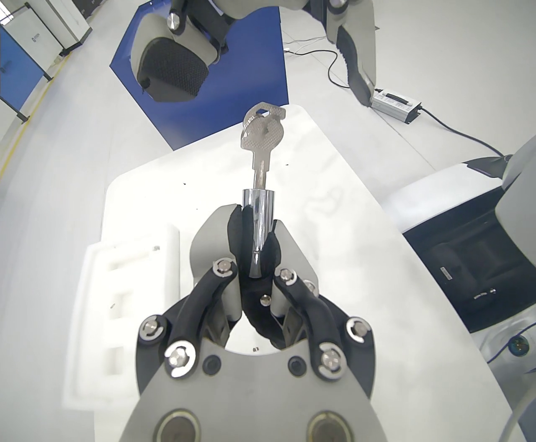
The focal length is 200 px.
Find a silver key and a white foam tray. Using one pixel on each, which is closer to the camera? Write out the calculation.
Silver key: pixel (262, 133), depth ≈ 11.8 cm
White foam tray: pixel (96, 292), depth ≈ 37.1 cm
Comparison: 11.8 < 37.1
Closer to the camera: silver key
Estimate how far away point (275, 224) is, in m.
0.121
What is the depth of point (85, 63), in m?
3.274
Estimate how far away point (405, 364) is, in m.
0.248
